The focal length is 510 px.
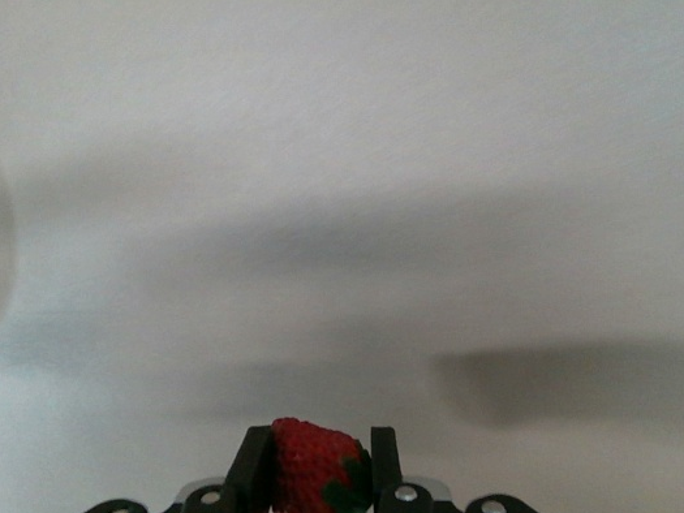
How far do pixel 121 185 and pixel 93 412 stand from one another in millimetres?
151

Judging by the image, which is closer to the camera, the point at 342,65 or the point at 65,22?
the point at 342,65

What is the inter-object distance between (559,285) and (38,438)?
0.358 meters

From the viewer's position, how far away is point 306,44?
0.201 metres

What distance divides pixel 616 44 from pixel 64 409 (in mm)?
357

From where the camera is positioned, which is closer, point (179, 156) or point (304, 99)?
point (304, 99)

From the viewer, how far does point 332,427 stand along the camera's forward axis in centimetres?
23.9

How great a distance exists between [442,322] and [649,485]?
0.096 metres

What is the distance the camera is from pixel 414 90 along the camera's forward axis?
18.7 centimetres

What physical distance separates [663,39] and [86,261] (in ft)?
0.940

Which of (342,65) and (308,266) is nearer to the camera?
(342,65)

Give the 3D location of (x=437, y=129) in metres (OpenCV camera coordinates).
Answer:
(0.035, -0.047, 0.186)

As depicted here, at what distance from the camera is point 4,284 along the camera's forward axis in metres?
0.328

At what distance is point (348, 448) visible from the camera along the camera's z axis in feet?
0.472

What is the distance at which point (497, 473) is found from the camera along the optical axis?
0.206 m

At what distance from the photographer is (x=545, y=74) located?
0.167m

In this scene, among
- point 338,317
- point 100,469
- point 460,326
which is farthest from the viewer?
point 100,469

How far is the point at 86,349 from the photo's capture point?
1.004 feet

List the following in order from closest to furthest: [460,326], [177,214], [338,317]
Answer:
1. [460,326]
2. [338,317]
3. [177,214]

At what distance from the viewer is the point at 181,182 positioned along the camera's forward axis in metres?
0.245

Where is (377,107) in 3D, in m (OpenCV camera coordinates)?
(0.014, -0.057, 0.194)

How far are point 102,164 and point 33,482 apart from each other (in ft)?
0.843

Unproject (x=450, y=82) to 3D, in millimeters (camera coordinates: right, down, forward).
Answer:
(39, -62, 181)
